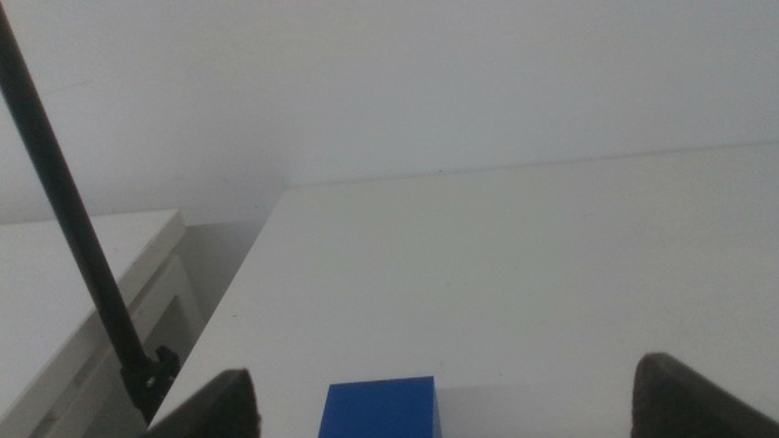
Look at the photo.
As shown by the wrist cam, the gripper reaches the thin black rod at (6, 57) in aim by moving up.
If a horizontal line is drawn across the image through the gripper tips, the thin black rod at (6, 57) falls above it.
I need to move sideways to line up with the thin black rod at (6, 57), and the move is 26 centimetres left.
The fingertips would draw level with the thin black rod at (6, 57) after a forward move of 29 centimetres.
